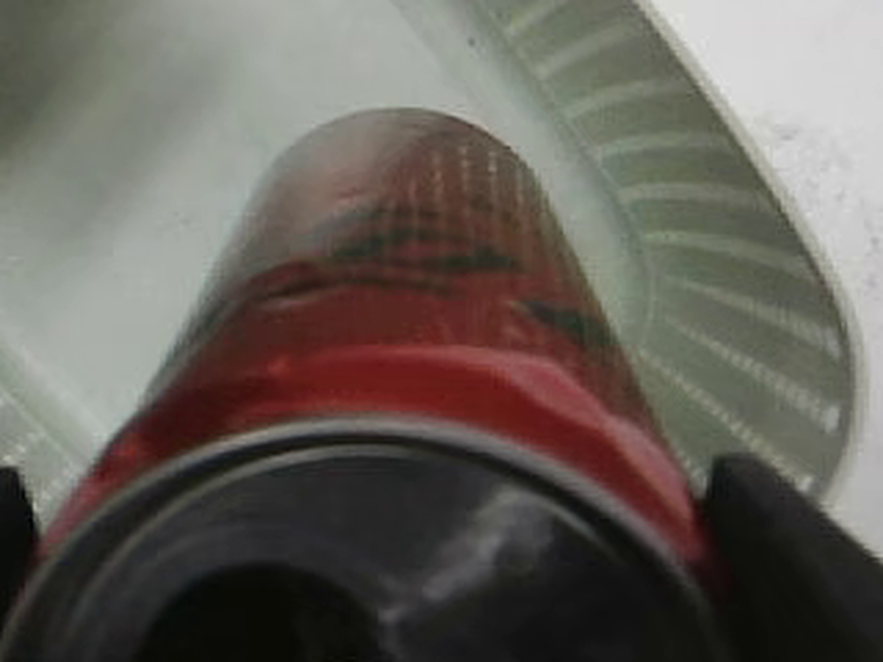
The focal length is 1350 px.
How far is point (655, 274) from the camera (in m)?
0.31
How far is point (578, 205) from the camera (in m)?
0.32
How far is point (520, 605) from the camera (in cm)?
9.3
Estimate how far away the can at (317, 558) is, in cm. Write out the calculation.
Physical size ~ 4.6 cm
Edge pixels: (48, 558), (705, 558)
Size in pixels = 705 - 48 = 657 px
Distance from the camera = focal length * physical size / size in pixels = 1350 * 4.6 / 657 = 9.5 cm
